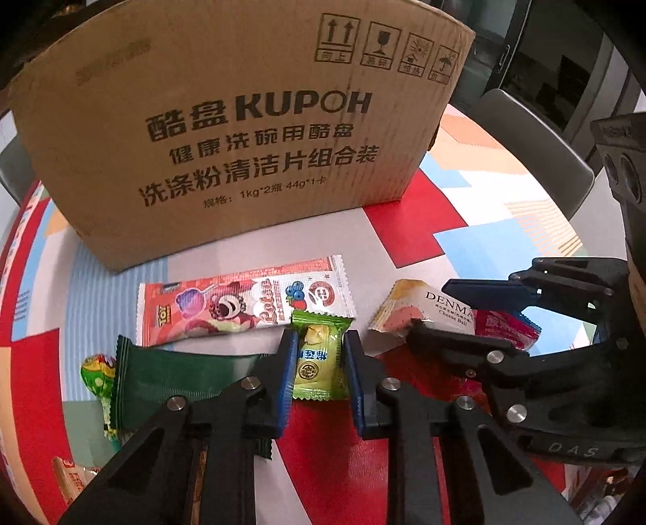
the cardboard box at (250, 133) vs the long pink lollipop packet at (242, 307) farther: The long pink lollipop packet
nearest pick (the small green-yellow candy pack at (319, 355), the surface at (420, 265)): The small green-yellow candy pack at (319, 355)
spatial distance the surface at (486, 175) to the small green-yellow candy pack at (319, 355): 12.4 inches
measured depth of the dark green packet at (178, 376): 4.0 inches
the surface at (145, 400) distance from viewpoint: 3.6 inches
